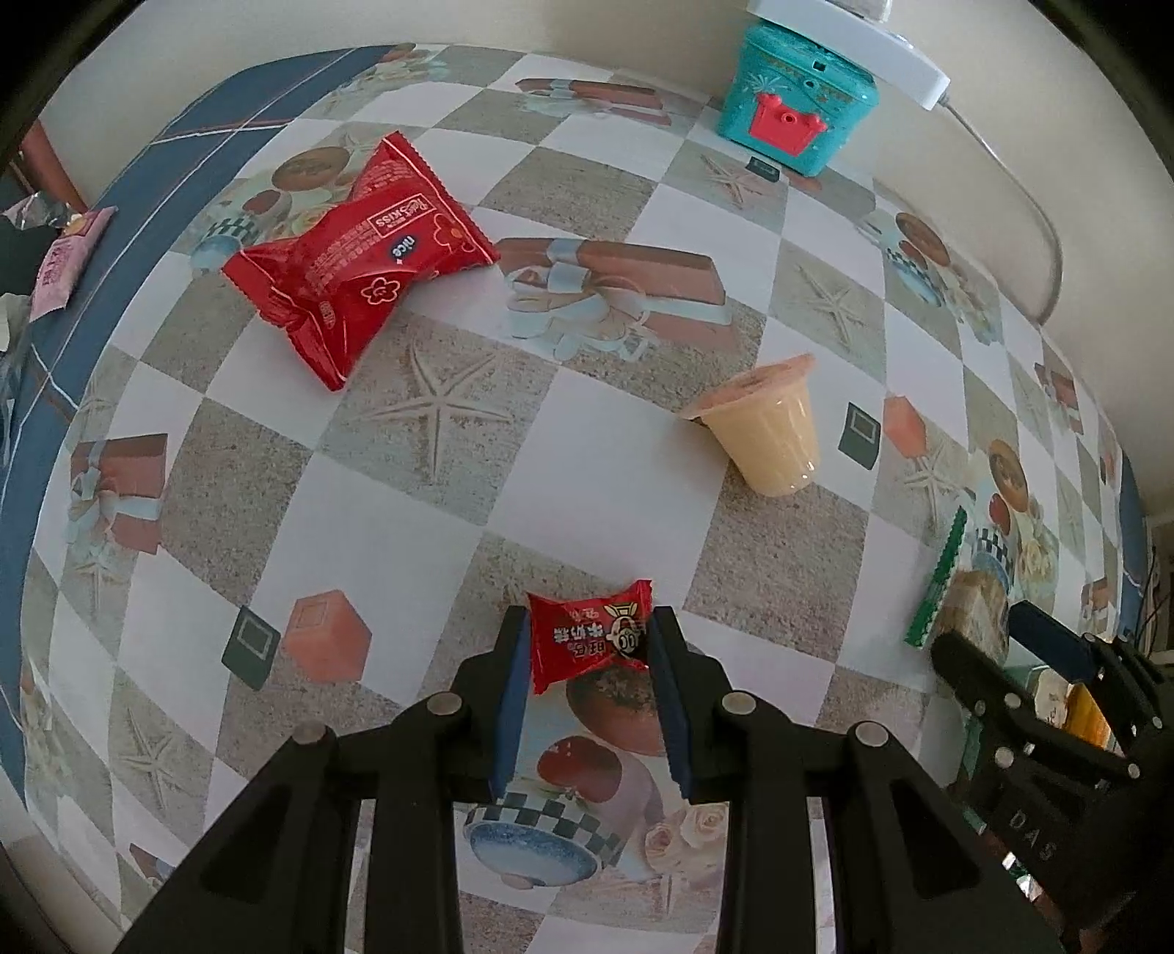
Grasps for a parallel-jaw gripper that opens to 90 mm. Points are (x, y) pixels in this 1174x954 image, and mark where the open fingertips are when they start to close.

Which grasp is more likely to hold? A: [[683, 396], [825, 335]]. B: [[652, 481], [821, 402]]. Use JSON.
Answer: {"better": "B", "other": "slips"}

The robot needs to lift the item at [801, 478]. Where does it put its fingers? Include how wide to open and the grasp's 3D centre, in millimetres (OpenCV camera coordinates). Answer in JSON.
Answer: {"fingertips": [[701, 370], [807, 522]], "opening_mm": 62, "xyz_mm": [57, -19, 140]}

